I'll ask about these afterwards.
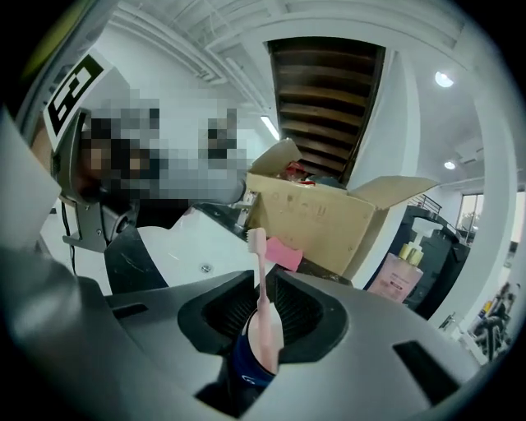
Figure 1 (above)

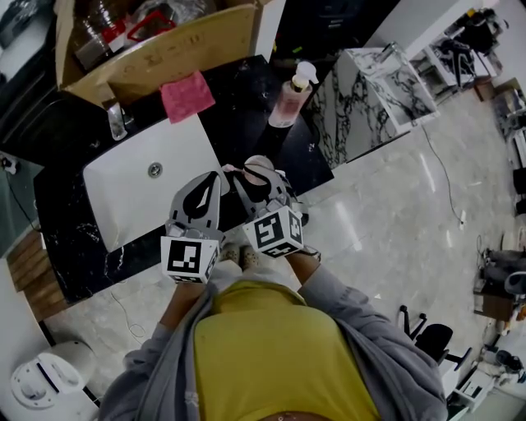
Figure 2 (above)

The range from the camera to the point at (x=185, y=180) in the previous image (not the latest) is 0.069 m.
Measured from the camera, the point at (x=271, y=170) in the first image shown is 0.743 m away.
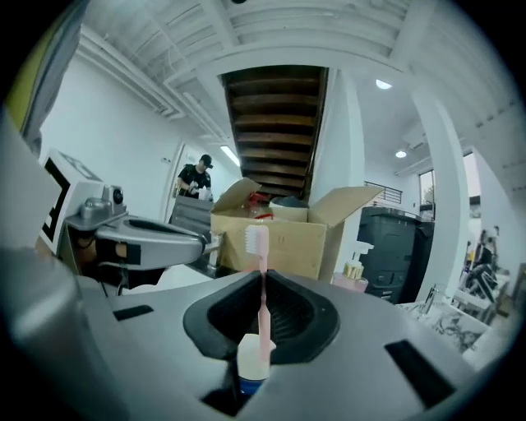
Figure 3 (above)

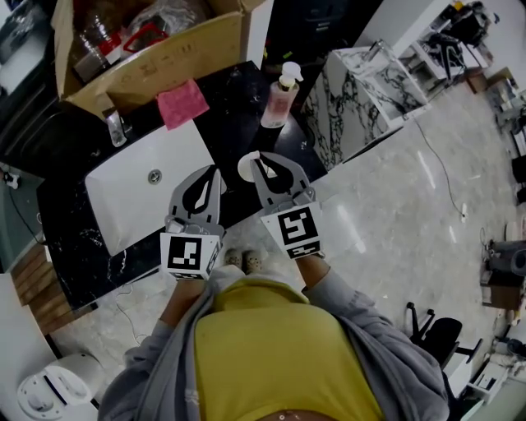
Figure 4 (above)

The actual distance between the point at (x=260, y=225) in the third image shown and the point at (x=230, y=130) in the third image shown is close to 2.677 m.
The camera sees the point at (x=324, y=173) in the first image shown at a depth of 2.100 m.
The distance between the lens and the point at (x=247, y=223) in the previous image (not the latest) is 0.503 m.
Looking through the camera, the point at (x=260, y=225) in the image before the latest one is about 0.481 m away.
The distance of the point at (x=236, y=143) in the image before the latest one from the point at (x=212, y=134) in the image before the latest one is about 0.928 m.
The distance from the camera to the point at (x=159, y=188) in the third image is 1.912 m.
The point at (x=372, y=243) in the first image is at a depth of 0.497 m.
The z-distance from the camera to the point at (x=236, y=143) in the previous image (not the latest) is 1.845 m.
